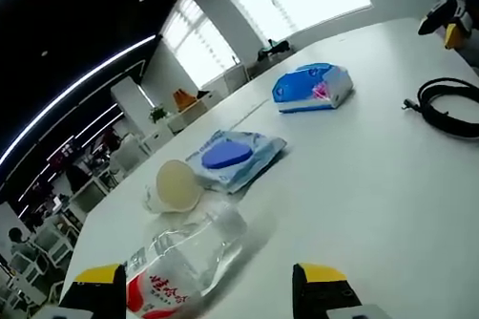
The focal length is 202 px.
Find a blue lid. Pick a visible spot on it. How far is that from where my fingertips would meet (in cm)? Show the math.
Where the fingertips would meet: pixel (209, 250), depth ≈ 12.4 cm
Blue lid: pixel (230, 159), depth ≈ 30.7 cm
Forward = object depth − fingertip depth = 30.7 − 12.4 = 18.3 cm
Right of the fingertips ≈ 2.8 cm
Down from the fingertips ≈ -7.2 cm
Straight-line distance = √(forward² + right² + down²) = √(18.3² + 2.8² + (-7.2)²) = 19.9 cm
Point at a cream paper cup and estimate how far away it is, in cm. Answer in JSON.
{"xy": [173, 187], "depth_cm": 27.4}
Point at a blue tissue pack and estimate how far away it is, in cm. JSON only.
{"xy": [312, 88], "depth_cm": 29.0}
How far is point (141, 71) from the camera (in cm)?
502.1
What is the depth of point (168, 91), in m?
5.01
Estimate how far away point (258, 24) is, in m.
2.27
